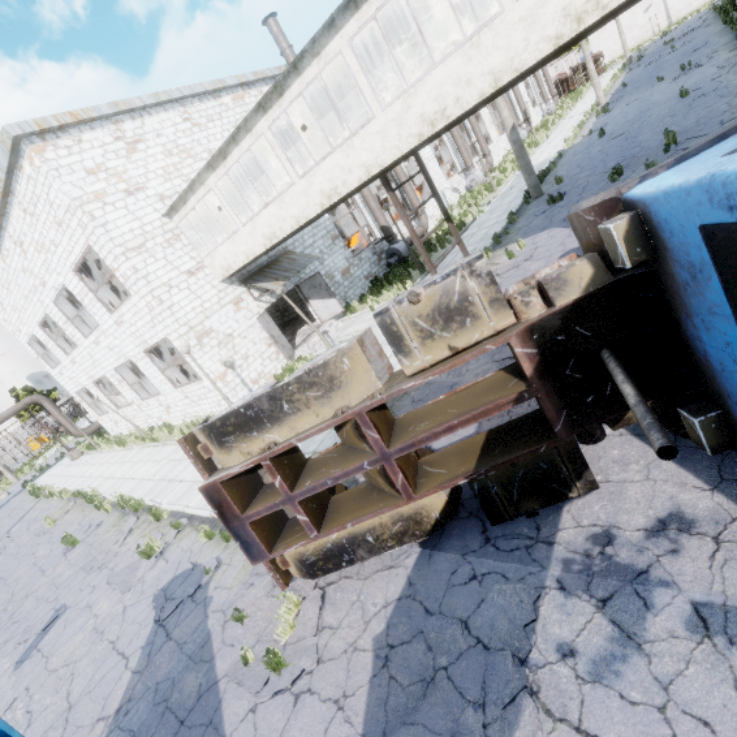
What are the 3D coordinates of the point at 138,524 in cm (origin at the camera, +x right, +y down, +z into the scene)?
(-692, 468, 1237)

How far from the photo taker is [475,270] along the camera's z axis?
14.8 ft

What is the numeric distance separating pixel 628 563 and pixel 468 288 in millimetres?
3214

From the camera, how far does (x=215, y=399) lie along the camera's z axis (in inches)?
669

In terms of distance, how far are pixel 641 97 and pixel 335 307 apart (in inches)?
948

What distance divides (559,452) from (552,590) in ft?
4.87

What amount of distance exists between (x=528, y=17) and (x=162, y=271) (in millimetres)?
13025

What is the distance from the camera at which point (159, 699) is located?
600 cm

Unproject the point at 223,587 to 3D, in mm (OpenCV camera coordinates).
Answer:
(-2630, 3966, 7437)

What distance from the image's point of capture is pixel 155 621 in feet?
25.0

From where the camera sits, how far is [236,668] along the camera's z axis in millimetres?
5641

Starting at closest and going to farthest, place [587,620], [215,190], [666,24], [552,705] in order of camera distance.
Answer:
[552,705]
[587,620]
[215,190]
[666,24]

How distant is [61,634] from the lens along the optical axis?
30.3ft

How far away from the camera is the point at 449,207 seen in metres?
28.7

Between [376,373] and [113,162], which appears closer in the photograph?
[376,373]

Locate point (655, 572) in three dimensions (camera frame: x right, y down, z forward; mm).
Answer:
(2719, 1936, 3966)

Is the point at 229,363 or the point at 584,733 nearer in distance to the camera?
the point at 584,733

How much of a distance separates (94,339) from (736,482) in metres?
22.9

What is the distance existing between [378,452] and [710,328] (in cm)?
343

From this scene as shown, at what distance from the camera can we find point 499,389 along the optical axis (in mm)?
4964

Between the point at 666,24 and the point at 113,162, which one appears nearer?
the point at 113,162

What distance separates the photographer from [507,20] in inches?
299

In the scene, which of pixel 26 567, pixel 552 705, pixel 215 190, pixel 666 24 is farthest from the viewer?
pixel 666 24
